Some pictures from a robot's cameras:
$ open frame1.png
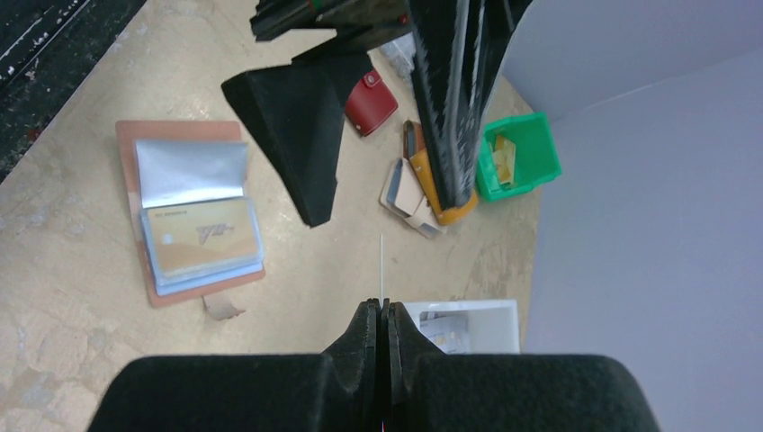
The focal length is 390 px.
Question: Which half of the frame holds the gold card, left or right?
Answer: left

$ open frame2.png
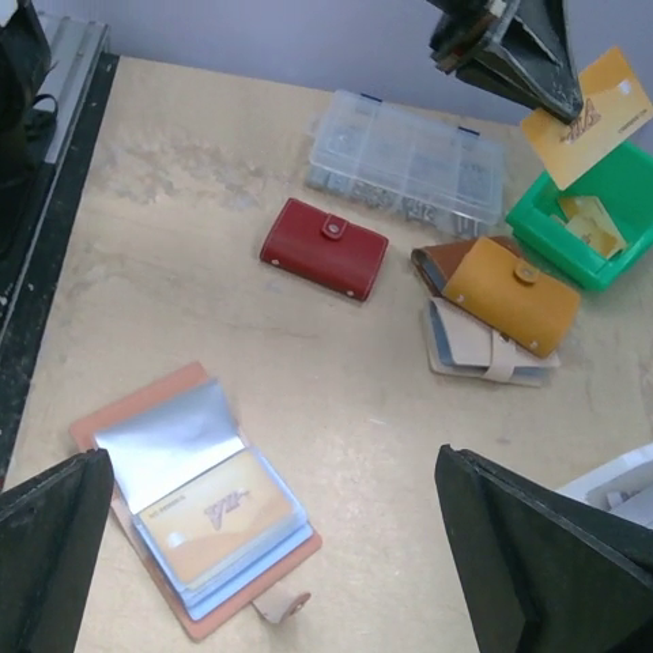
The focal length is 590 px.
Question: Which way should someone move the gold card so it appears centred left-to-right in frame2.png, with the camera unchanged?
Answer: left

